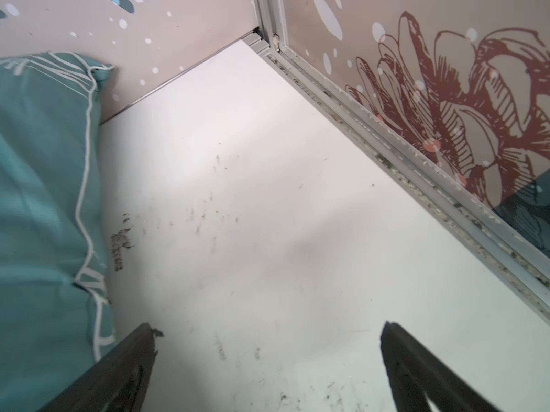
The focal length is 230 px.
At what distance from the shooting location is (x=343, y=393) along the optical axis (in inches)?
6.86

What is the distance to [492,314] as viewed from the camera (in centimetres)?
18.0

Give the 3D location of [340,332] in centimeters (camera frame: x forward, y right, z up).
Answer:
(19.1, 5.3, -9.6)

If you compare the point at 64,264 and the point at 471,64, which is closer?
the point at 64,264

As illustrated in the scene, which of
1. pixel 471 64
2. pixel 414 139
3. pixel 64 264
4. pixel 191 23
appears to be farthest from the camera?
pixel 191 23

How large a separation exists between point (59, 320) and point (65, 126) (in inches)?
7.38

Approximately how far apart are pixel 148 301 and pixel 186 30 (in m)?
0.388

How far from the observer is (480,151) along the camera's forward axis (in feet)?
0.753

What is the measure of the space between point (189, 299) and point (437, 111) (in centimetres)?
30.7

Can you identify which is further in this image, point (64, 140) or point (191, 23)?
point (191, 23)

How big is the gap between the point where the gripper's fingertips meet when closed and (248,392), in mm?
126

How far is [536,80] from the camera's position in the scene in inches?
6.49

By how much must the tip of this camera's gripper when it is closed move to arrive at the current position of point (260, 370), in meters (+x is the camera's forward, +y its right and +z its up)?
(0.093, -0.010, -0.075)

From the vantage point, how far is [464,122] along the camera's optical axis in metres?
0.225

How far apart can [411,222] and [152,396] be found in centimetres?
26.8

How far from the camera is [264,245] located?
0.233 meters

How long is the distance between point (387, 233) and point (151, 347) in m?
0.201

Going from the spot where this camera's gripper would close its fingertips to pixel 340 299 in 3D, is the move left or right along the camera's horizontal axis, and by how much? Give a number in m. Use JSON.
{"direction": "right", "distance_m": 0.058}

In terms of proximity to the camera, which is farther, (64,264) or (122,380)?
(64,264)

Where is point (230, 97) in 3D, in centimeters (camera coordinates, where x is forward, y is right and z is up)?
(33.6, -6.5, 14.9)

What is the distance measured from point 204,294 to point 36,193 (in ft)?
0.501

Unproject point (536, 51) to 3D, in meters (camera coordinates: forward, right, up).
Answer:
(0.157, 0.172, 0.095)

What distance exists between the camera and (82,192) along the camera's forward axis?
0.212m

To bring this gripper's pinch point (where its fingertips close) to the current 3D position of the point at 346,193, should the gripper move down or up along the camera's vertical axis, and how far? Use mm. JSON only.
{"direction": "up", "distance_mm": 63}

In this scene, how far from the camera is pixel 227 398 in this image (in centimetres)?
18.4

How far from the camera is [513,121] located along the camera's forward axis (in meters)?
0.191

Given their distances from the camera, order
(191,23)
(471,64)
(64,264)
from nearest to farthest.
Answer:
(64,264) → (471,64) → (191,23)
